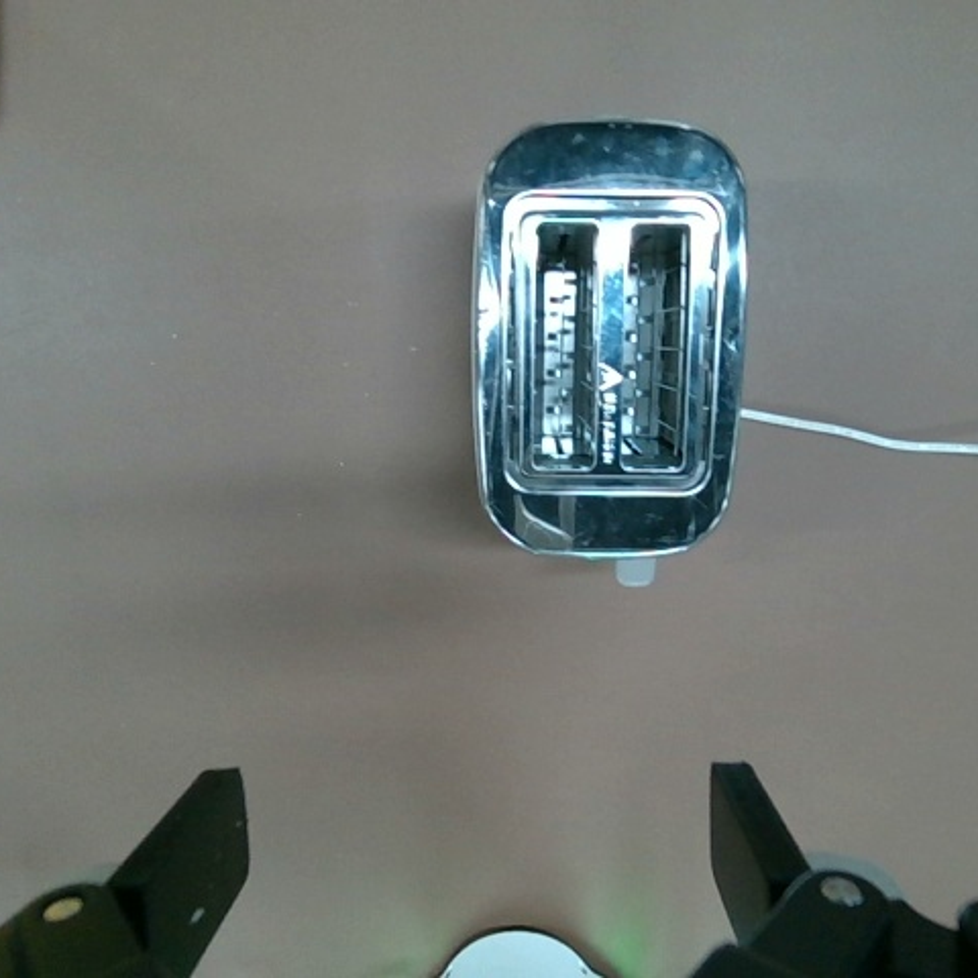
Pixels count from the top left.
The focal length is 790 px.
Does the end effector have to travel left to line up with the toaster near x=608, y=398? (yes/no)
No

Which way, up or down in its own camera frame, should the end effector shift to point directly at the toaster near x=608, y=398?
Up

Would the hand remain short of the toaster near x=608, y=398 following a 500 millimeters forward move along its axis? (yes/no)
No

